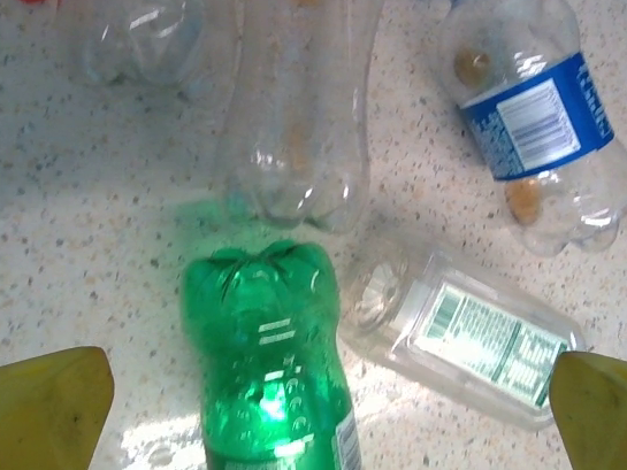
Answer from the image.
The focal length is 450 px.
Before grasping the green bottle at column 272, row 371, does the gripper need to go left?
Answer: Yes.
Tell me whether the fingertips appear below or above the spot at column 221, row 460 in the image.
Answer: Above.
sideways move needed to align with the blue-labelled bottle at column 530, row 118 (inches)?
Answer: Right by 3.4 inches.
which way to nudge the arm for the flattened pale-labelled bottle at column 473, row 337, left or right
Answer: Right.
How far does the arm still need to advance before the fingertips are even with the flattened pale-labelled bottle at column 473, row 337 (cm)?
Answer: 6.8 centimeters.
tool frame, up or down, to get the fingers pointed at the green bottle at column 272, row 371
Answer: Down.
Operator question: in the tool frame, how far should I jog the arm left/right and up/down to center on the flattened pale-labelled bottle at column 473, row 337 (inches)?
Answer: Right by 2.2 inches, down by 2.1 inches.
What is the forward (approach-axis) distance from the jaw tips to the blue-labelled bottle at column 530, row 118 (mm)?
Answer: 125 millimeters.
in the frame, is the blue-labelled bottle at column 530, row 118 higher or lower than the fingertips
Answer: Higher.
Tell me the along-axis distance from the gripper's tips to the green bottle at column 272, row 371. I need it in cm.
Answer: 4.6 centimeters.
